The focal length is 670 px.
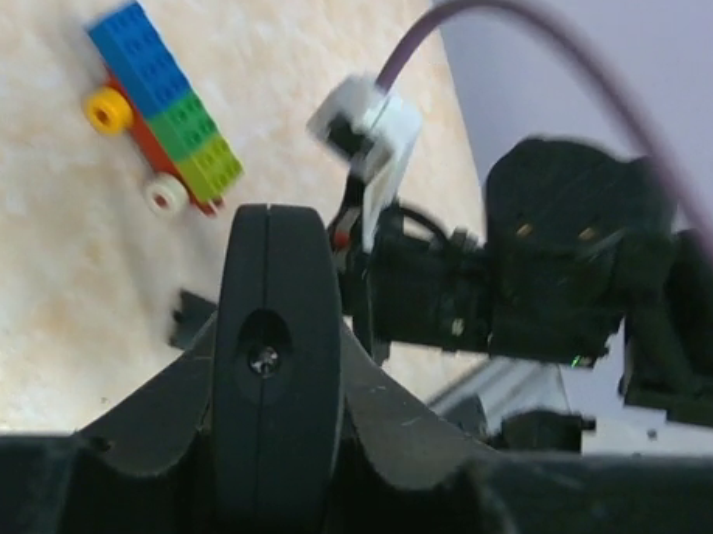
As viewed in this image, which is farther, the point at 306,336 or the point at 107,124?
the point at 107,124

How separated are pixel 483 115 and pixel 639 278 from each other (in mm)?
572

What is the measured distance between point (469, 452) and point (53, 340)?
0.34 metres

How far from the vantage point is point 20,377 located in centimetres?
34.7

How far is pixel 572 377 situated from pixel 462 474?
0.88 meters

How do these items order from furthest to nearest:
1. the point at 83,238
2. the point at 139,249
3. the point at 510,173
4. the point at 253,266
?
the point at 139,249, the point at 83,238, the point at 510,173, the point at 253,266

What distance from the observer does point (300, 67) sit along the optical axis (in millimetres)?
577

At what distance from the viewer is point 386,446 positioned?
0.250 ft

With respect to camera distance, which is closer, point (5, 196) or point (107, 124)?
point (5, 196)

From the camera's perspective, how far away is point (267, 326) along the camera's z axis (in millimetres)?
84

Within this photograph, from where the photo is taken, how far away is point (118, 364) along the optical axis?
395 millimetres

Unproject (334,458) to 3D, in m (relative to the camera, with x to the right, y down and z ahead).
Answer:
(-0.003, 0.023, 0.081)

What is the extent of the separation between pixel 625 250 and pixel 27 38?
34.2 cm

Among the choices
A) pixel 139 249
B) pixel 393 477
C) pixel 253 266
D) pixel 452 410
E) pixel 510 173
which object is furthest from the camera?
pixel 452 410

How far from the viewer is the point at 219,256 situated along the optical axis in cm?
47.2

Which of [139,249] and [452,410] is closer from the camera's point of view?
[139,249]

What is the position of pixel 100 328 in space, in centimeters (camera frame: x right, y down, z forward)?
(-15.4, 3.7, 38.9)

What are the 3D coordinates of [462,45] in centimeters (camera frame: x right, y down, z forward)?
(12.4, -26.6, 81.4)

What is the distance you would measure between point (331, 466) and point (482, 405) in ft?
2.20

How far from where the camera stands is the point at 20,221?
358 millimetres

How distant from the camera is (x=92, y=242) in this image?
0.39 m

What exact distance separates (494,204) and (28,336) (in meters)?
0.26

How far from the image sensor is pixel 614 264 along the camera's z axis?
275 millimetres
